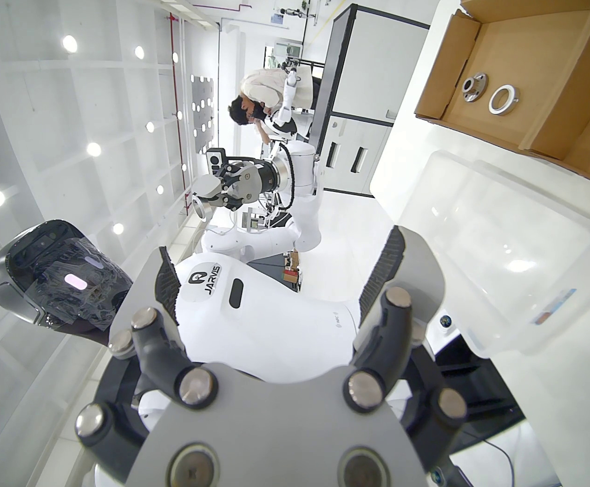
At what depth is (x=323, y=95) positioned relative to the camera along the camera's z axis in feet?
3.280

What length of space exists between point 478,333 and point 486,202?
228 mm

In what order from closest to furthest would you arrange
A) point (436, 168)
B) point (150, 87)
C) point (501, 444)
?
point (436, 168) < point (501, 444) < point (150, 87)

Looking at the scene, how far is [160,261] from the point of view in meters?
0.102

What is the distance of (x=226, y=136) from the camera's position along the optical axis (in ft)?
19.416

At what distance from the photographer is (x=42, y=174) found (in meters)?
2.582

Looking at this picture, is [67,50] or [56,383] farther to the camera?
[56,383]

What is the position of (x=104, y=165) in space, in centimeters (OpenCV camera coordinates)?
(-328.5, -132.6, 351.6)

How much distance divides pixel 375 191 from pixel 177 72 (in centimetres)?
642.8

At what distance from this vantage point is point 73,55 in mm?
2609

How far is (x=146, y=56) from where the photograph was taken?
3.930m

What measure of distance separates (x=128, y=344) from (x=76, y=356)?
518.7cm

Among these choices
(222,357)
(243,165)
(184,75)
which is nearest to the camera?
(222,357)

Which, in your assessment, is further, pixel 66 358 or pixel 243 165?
pixel 66 358

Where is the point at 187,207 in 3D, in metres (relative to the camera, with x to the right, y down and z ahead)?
(-3.230, -1.058, 6.387)

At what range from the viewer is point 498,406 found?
0.663 m

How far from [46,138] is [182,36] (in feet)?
13.067

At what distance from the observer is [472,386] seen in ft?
2.559

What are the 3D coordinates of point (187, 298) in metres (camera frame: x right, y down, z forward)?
(-0.187, 0.094, 0.374)

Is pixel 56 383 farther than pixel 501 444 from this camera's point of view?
Yes

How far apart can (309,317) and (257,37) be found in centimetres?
656.0

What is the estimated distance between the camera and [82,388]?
347.3 centimetres

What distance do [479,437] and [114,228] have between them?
5191 millimetres
